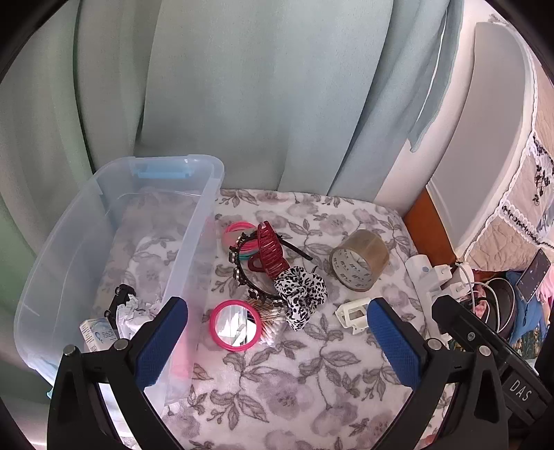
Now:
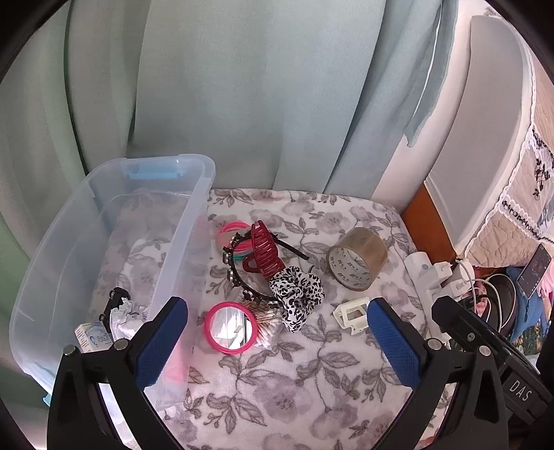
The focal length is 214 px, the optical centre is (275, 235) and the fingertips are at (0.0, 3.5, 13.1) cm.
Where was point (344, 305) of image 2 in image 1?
[346, 305]
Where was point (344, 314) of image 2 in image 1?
[346, 314]
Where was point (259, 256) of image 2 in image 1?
[265, 256]
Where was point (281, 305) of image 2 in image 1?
[285, 304]
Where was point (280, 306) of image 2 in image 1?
[284, 305]
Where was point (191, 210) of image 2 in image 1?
[202, 211]
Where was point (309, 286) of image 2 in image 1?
[312, 285]
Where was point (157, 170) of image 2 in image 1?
[165, 169]
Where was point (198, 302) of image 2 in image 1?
[203, 300]
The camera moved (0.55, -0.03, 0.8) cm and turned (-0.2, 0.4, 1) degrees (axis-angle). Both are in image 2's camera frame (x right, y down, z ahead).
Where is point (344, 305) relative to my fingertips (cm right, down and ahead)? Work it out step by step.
Same point in image 1: (346, 305)
Lens distortion: small
Without the rotation = (346, 305) rotated by (0.2, -0.4, -1) degrees = (345, 303)
Parallax in y = 303 - 305 = -2 px, too small to triangulate
Depth ≈ 28.6 cm
Right of the camera ≈ 10.0 cm
Down from the camera ≈ 10.2 cm
From the fingertips = (right, down, depth) - fingertips = (10.0, 10.2, 28.6) - (0.0, 3.5, 13.1) = (10.0, 6.7, 15.5) cm
Is that point where the fingertips would close? no
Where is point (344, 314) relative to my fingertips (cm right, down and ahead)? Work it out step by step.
Same point in image 1: (346, 314)
Lens distortion: small
Without the rotation = (346, 314) rotated by (0.2, -0.4, -1) degrees = (346, 312)
Parallax in x = 346 - 344 = 2 px, too small to triangulate
Depth ≈ 28.1 cm
Right of the camera ≈ 9.9 cm
Down from the camera ≈ 11.4 cm
From the fingertips = (right, down, depth) - fingertips = (9.9, 11.4, 28.1) - (0.0, 3.5, 13.1) = (9.9, 7.9, 15.0) cm
Is that point where the fingertips would close? no
